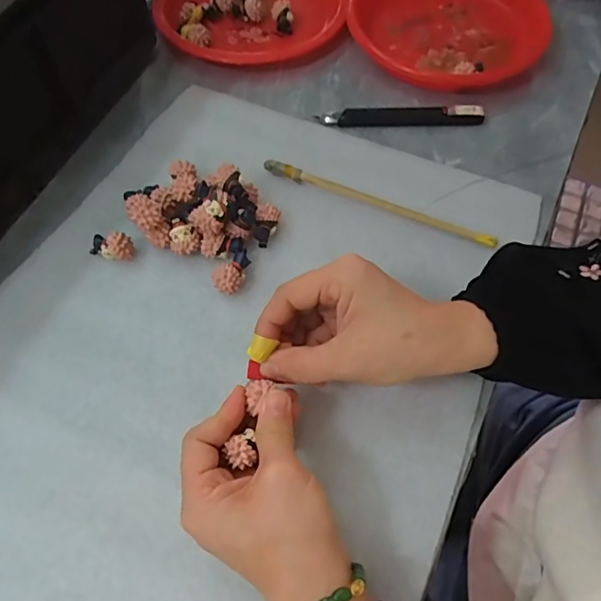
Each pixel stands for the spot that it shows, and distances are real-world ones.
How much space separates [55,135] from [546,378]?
1.272 feet

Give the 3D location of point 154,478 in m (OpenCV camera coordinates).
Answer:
(-0.085, 0.104, 0.304)

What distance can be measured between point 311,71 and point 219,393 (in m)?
0.314

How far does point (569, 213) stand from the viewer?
43.73 inches

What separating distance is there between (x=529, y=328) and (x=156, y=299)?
0.239m

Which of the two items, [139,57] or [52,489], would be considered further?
[139,57]

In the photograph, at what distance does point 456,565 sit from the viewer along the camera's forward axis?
0.463 metres

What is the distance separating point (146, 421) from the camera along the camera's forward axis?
0.319 m

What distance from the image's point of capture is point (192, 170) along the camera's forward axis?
397 millimetres

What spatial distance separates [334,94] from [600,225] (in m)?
0.884

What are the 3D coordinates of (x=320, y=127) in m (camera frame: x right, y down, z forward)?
(0.017, -0.145, 0.437)

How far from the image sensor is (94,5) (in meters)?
0.400

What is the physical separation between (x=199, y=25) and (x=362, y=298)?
13.70 inches

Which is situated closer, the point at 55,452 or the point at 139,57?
the point at 55,452

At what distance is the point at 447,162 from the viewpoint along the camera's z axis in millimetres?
415

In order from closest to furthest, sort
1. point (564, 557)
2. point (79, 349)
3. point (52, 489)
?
point (564, 557) → point (52, 489) → point (79, 349)

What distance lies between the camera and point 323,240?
38.3 cm

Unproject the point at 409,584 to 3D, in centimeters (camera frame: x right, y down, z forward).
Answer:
(5.8, 15.2, 27.8)

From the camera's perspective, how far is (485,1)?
0.512 meters

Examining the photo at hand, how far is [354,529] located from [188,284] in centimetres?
19.3

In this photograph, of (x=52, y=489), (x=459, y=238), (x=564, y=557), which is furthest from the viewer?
(x=459, y=238)

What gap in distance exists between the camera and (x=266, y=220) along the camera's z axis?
0.373 meters

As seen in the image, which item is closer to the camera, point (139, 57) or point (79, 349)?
point (79, 349)
